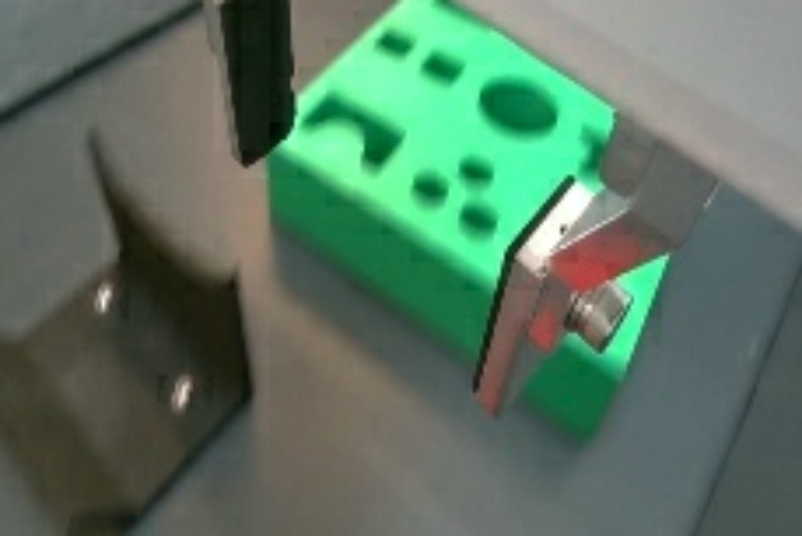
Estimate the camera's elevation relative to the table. approximately 256 millimetres
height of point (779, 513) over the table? approximately 30 millimetres
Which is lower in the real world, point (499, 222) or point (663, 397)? point (663, 397)
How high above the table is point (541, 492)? approximately 0 millimetres
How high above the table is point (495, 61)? approximately 49 millimetres
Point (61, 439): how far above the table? approximately 19 millimetres
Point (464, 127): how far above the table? approximately 49 millimetres
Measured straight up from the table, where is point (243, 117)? approximately 161 millimetres
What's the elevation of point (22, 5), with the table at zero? approximately 40 millimetres
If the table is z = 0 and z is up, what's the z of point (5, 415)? approximately 36 millimetres
